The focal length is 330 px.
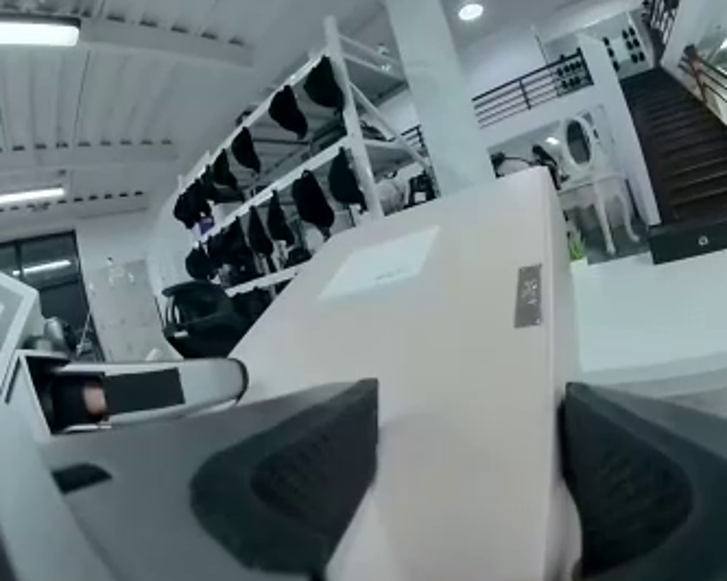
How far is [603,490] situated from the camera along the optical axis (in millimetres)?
63

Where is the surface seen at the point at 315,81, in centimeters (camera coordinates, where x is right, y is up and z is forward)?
(-23.7, 82.0, 120.3)

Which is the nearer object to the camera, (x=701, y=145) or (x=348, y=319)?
(x=348, y=319)

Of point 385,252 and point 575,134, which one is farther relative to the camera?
point 575,134

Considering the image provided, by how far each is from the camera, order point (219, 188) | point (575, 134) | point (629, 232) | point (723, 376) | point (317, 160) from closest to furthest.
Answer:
1. point (723, 376)
2. point (317, 160)
3. point (219, 188)
4. point (629, 232)
5. point (575, 134)

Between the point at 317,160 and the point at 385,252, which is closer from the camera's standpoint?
the point at 385,252

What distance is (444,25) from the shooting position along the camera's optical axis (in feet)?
4.71

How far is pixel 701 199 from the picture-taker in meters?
2.02

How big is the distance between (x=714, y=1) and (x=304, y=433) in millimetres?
5115

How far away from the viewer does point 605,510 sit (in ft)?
0.20

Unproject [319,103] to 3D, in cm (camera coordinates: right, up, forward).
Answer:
(-21.3, 74.6, 124.9)

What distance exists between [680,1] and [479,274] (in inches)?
209.63

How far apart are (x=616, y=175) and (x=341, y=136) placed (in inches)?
108.85

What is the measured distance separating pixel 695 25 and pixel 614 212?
3090 millimetres

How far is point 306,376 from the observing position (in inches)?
6.04

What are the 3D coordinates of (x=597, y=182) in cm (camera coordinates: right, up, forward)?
(221.6, 100.2, 251.0)

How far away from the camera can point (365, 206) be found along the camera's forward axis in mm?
1277

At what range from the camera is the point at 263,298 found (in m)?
2.02

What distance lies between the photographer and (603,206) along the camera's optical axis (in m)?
2.56

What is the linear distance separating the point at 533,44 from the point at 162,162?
6480 millimetres

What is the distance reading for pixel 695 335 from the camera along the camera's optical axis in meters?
0.29

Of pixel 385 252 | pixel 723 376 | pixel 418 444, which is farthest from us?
pixel 723 376

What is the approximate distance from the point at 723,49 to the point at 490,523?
5915 millimetres
